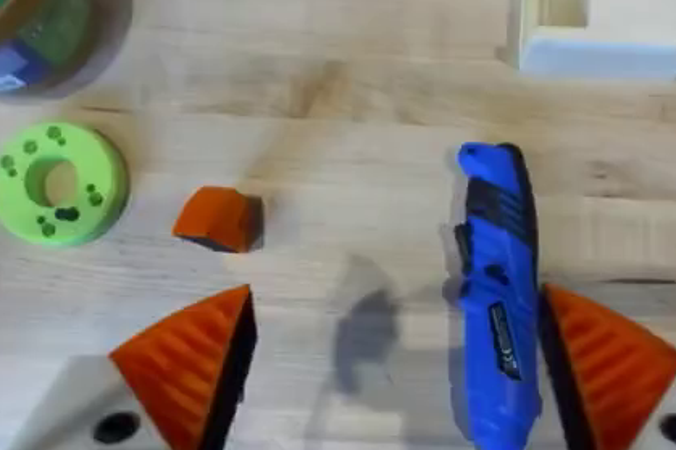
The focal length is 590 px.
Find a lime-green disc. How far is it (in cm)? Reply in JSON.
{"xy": [49, 223], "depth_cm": 40.7}
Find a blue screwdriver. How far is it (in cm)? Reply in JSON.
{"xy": [497, 234], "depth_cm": 38.1}
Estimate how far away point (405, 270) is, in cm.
41.8
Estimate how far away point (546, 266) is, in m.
0.41
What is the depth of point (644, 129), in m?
0.42
